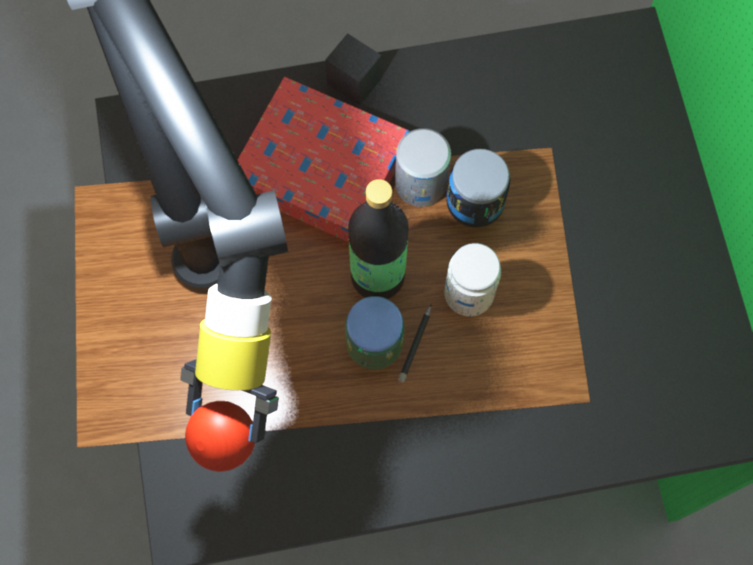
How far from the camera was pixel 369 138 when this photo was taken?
165.3 cm

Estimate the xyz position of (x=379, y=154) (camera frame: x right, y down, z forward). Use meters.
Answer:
(0.004, -0.180, 1.645)

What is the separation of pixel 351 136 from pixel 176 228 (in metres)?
0.332

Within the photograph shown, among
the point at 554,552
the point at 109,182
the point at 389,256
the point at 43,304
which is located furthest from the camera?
the point at 43,304

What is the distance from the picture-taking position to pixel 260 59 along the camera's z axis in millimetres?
2525

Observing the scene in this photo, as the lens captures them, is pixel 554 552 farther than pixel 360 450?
Yes

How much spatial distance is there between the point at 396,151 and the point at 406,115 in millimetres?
101

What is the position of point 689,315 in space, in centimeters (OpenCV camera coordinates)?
(43.7, 4.5, 162.8)

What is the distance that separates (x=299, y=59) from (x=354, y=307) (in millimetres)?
1134

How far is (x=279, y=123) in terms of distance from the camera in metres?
1.660

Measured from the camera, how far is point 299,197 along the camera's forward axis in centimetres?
162.4

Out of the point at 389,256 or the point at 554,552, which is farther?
the point at 554,552

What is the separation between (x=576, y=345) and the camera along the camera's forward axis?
1.612 m

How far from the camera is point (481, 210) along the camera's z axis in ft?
5.251

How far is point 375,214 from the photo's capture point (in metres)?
1.389

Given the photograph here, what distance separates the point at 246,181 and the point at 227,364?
0.195m

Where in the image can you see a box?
(318,155)

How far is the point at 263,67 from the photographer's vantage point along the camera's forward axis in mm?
2519
